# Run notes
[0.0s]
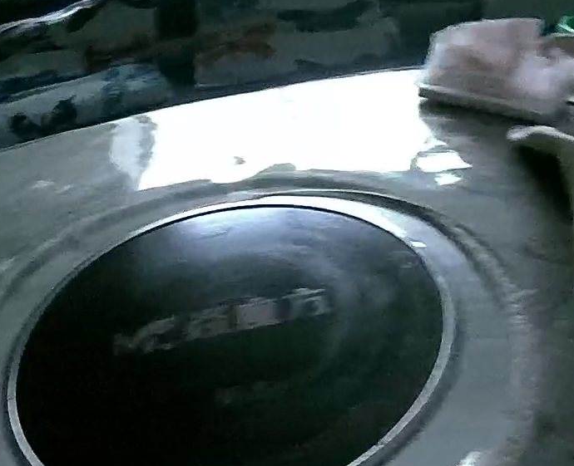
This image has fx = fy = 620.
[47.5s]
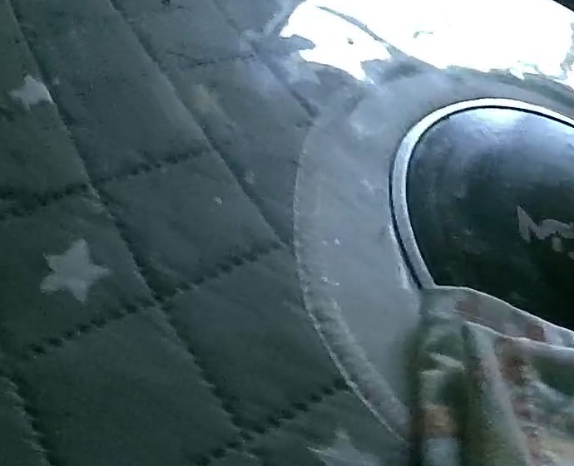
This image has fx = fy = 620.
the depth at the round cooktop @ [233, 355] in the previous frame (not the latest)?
Roughly 28.7 centimetres
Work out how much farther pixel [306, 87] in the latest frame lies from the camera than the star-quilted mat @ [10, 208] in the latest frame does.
Roughly 9.1 centimetres
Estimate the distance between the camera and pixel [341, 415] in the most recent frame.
Roughly 18.4 centimetres
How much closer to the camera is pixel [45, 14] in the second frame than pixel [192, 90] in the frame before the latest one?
139.9 centimetres
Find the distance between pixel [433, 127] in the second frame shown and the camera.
Roughly 30.9 centimetres
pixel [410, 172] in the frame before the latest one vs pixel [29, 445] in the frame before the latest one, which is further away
Pixel [410, 172] in the frame before the latest one
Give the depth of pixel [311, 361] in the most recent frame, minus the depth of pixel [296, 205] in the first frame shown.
-20.4 centimetres
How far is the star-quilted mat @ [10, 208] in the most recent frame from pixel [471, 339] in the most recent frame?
Roughly 16.7 centimetres
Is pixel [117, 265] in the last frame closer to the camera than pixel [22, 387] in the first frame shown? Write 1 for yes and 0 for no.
1
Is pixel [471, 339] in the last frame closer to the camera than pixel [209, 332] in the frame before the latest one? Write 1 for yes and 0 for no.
1
